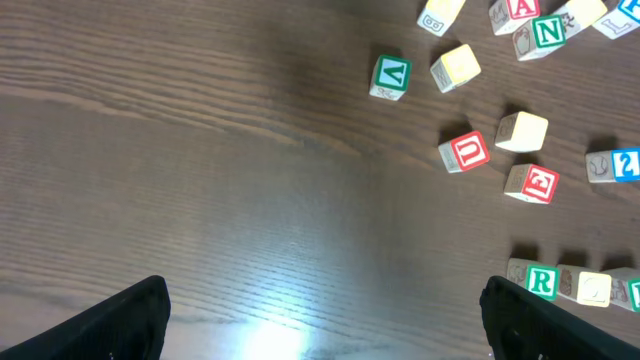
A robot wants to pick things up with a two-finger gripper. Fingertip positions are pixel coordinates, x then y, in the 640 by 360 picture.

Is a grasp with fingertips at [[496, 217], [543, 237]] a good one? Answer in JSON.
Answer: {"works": false, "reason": "misses"}

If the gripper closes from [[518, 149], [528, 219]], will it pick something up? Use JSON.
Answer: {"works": false, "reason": "blocked"}

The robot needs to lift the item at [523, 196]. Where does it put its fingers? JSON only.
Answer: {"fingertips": [[497, 155], [547, 214]]}

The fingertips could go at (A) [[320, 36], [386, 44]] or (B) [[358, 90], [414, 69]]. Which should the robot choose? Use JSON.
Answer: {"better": "B", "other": "misses"}

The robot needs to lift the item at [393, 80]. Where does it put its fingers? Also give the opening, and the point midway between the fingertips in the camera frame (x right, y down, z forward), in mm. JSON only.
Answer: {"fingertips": [[361, 76], [413, 87]], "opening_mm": 53, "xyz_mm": [64, -98, 321]}

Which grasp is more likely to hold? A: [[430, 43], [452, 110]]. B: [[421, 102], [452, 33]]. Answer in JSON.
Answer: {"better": "A", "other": "blocked"}

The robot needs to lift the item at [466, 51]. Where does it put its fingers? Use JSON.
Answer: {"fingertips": [[437, 109], [463, 37]]}

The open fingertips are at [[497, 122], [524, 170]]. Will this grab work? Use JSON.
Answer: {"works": false, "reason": "blocked"}

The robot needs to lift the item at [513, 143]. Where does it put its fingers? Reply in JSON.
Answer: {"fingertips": [[495, 164], [515, 100]]}

